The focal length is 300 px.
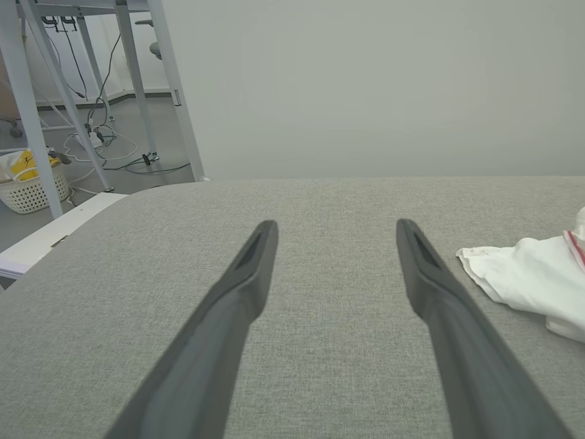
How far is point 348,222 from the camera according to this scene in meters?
0.338

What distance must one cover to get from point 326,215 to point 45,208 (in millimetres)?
1322

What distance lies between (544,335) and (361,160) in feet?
1.729

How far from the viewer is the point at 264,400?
19.7 centimetres

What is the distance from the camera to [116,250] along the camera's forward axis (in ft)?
1.145

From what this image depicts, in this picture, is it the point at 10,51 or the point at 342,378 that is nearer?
the point at 342,378

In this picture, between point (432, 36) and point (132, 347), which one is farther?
point (432, 36)

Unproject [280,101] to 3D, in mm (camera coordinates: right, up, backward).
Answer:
(-26, 252, -633)

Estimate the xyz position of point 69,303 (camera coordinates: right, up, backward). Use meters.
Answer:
(-0.202, -0.077, -0.289)

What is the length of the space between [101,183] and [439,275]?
1.558 m

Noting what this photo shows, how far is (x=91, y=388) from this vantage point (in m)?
0.218

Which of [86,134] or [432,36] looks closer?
[432,36]

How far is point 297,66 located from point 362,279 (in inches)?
19.11

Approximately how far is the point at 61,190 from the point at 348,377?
56.28 inches

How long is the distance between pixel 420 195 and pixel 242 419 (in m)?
0.321

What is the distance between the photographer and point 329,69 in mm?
578

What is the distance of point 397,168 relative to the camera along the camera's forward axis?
67.3 centimetres

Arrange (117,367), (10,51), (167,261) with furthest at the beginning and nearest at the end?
(10,51)
(167,261)
(117,367)

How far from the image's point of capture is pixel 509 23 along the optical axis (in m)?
0.476

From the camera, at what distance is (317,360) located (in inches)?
8.35

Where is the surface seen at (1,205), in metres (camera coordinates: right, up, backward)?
(-1.186, 0.056, -1.288)

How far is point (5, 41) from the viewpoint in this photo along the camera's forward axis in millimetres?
775

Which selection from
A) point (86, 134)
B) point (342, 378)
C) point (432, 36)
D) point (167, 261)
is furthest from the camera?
point (86, 134)
